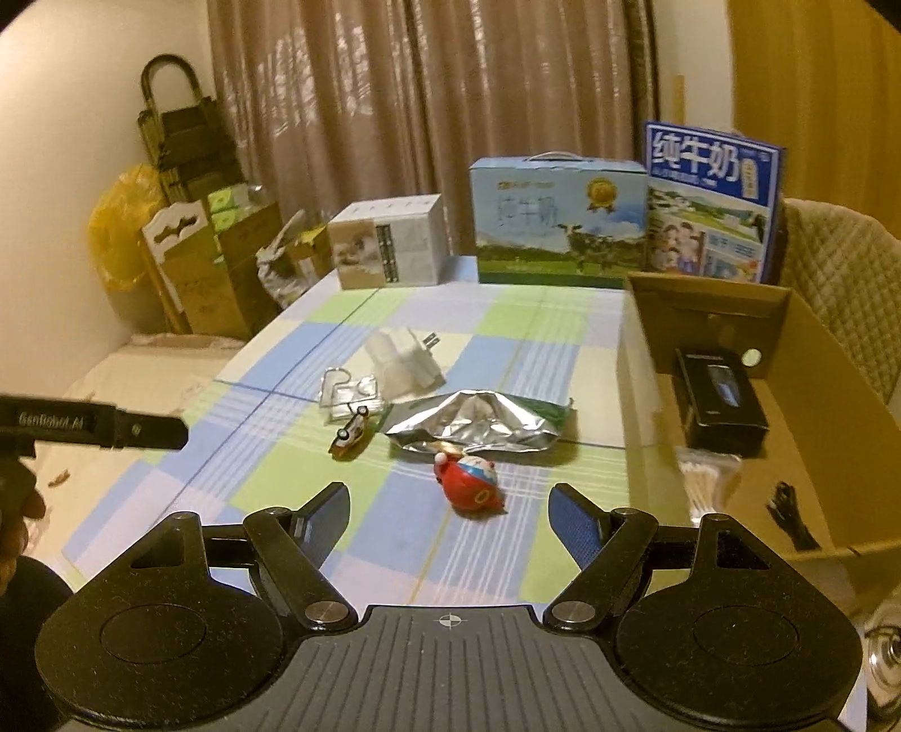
Would the open cardboard box located at (x=799, y=416) get closer to the centre if the camera's view shifted left?

no

If I push the open cardboard box located at (x=799, y=416) from its right side, will it move away from the centre or toward the centre of the photo?

toward the centre

